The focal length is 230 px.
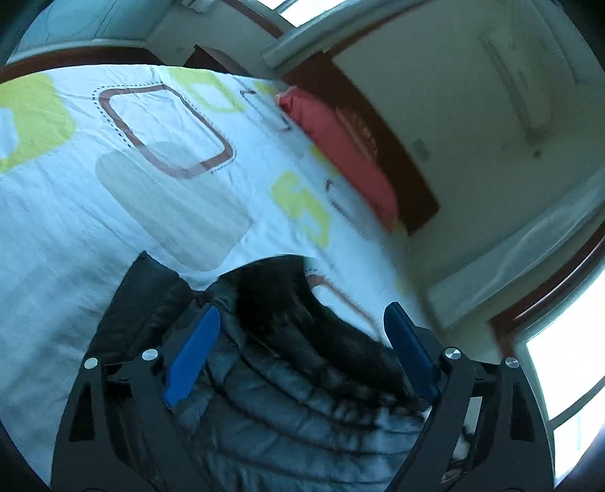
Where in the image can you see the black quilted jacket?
(287, 394)

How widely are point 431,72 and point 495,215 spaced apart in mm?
1107

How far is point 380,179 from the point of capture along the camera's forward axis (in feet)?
3.878

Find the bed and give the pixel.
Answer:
(75,212)

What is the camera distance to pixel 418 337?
3.18 inches

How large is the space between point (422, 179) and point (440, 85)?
2.496 ft

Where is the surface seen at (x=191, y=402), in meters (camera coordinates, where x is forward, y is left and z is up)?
(0.133, 0.085, -0.120)

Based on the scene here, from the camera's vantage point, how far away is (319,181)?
28.33 inches

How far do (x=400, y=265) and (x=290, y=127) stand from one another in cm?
76.6

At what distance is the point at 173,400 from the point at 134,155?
280mm

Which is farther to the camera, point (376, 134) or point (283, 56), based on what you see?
point (376, 134)

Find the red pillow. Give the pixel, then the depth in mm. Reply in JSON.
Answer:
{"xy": [340, 151], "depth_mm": 1057}

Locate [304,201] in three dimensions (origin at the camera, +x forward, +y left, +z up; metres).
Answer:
(0.543, -0.003, 0.103)

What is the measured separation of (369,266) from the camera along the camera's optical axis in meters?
0.642

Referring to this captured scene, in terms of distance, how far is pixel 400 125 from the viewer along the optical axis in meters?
1.408

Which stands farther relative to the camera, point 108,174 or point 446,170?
point 446,170

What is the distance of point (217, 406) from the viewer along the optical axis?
14.4 centimetres

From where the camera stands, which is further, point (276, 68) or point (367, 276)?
point (276, 68)

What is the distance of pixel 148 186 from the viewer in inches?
8.50

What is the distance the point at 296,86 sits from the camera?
1.284 m
